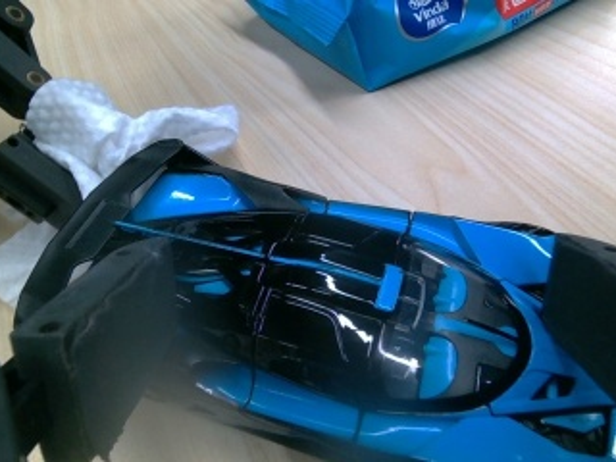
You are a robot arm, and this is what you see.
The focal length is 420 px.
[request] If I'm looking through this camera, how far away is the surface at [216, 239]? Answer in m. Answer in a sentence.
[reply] In this image, the depth of the surface at [216, 239] is roughly 0.108 metres.
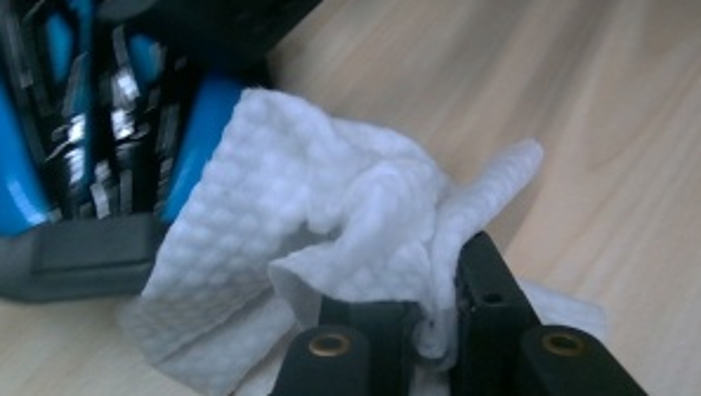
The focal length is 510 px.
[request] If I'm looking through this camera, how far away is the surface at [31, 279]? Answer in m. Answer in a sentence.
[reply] In this image, the depth of the surface at [31, 279] is roughly 0.080 metres.
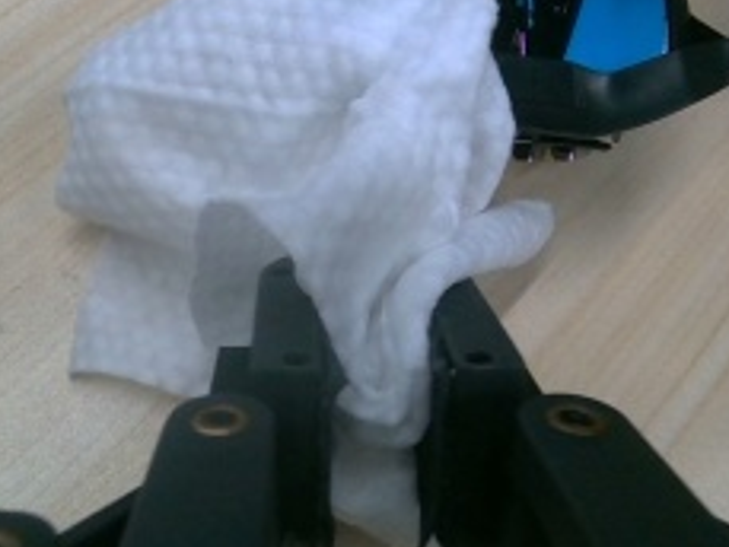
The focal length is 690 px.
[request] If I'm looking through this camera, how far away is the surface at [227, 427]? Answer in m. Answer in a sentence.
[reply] In this image, the depth of the surface at [227, 427] is roughly 0.063 metres.
